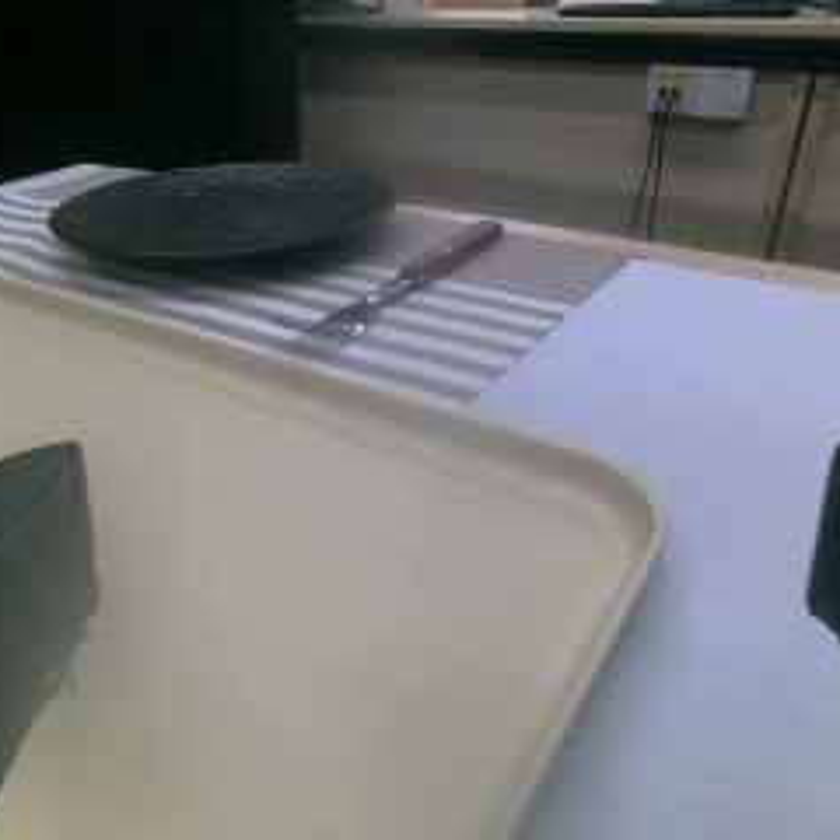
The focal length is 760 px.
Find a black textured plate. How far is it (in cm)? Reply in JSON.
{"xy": [243, 211], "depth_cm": 49.5}
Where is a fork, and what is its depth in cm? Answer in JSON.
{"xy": [341, 323], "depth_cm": 35.3}
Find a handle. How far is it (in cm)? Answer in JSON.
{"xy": [481, 236], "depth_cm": 43.6}
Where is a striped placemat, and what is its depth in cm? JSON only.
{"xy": [449, 337], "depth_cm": 33.9}
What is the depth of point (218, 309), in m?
0.370
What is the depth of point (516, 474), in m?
0.237
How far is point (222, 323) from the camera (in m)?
0.356
